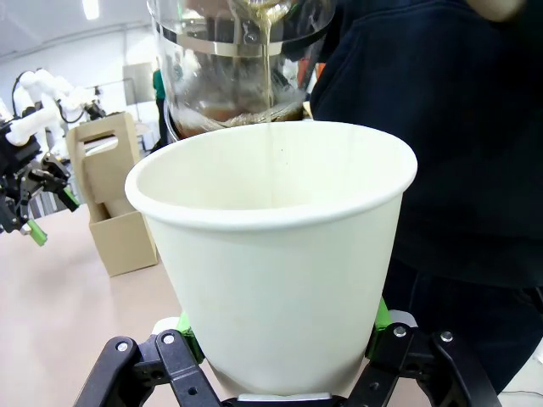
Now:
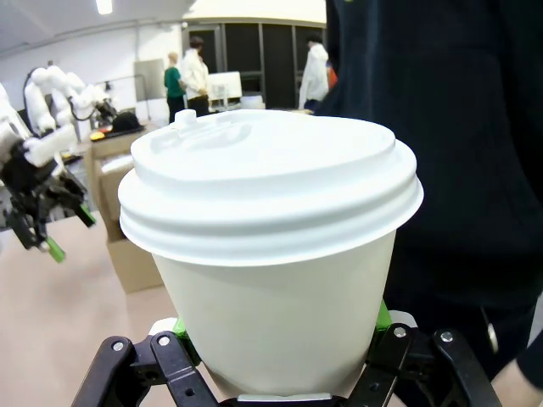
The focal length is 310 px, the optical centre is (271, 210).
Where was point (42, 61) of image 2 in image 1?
[31, 68]
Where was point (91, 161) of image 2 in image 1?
[73, 143]
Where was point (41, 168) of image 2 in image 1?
[21, 147]
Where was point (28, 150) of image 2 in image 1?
[9, 130]
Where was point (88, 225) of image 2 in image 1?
[72, 210]
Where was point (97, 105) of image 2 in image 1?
[86, 107]
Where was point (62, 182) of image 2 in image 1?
[45, 166]
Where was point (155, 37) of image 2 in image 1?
[143, 40]
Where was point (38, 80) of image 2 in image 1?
[27, 84]
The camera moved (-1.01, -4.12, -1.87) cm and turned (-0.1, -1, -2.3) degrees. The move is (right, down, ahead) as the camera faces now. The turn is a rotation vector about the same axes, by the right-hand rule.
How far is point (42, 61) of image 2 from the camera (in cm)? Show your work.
Same point in image 1: (31, 68)
Lens distortion: too large to triangulate
Depth by eye ≈ 407.2 cm
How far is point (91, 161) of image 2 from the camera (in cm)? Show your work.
Same point in image 1: (73, 143)
Lens distortion: too large to triangulate
Depth by eye ≈ 40.5 cm
